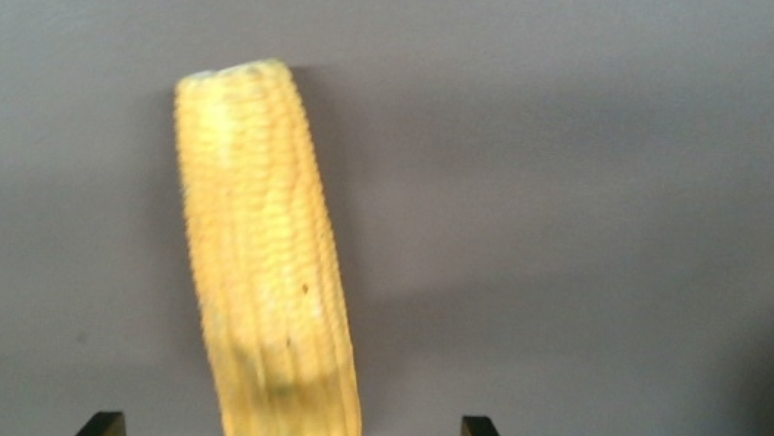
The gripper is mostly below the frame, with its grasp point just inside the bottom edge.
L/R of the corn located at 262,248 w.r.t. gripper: Left.
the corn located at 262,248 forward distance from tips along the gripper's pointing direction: 1.8 cm.
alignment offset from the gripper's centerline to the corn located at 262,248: 1.2 cm left and 5.0 cm up.
